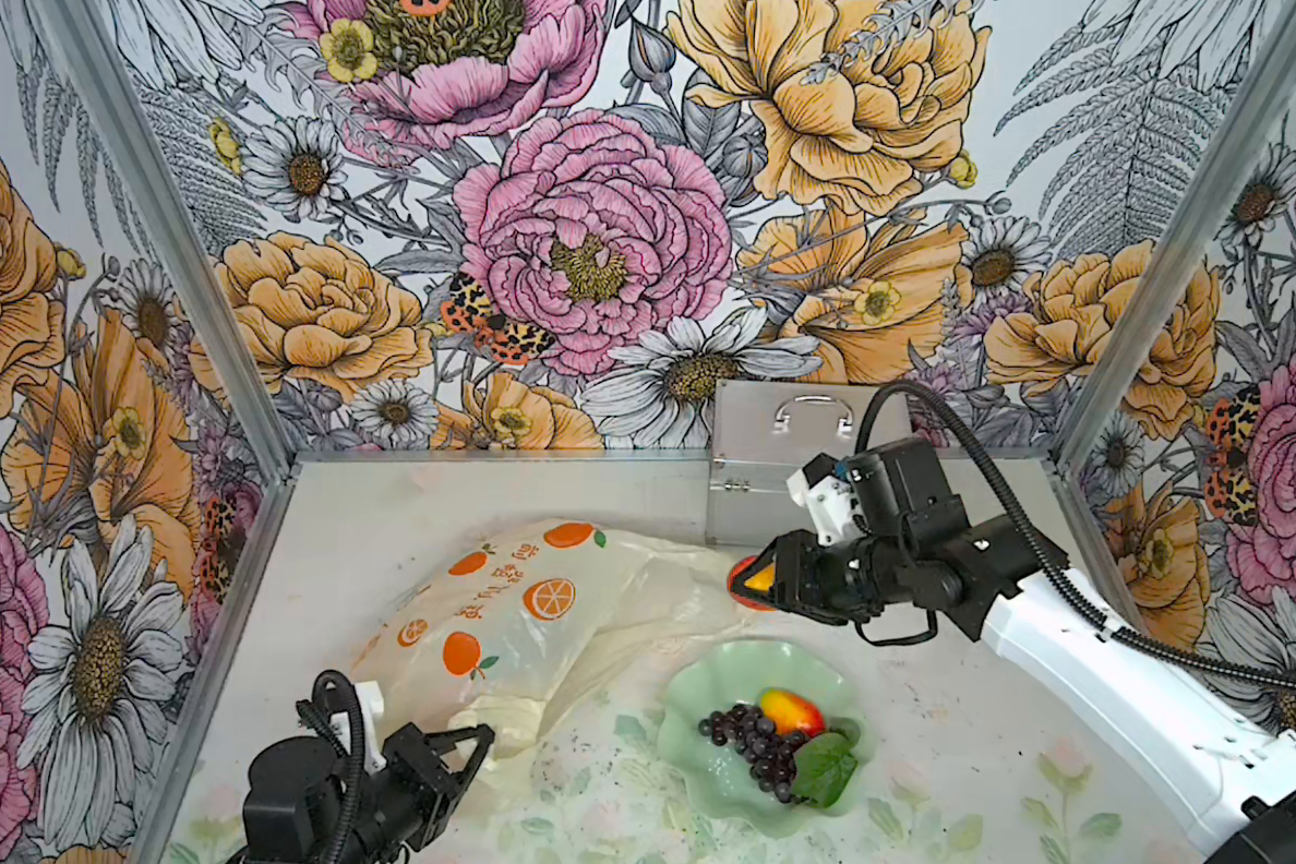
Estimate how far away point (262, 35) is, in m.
0.85
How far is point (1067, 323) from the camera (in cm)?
112.3
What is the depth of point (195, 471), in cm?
106.2
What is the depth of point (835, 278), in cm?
106.8
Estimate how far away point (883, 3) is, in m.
0.84
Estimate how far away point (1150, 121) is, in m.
0.92
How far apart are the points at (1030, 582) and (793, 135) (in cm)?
62.4
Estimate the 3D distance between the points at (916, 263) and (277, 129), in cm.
77.0
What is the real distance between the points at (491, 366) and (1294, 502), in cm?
96.2
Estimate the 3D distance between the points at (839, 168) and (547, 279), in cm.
37.8
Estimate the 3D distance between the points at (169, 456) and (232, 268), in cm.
25.1
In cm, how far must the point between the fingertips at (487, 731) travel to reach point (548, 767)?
20.1
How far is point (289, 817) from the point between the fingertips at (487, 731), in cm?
23.0
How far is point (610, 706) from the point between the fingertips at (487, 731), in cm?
24.6
